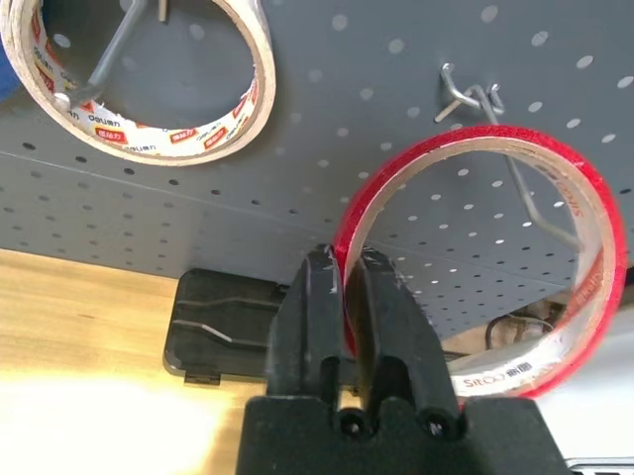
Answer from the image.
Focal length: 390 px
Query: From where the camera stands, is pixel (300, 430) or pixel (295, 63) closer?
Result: pixel (300, 430)
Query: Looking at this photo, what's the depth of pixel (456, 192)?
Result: 24.3 cm
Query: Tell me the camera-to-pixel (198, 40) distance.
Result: 15.2 cm
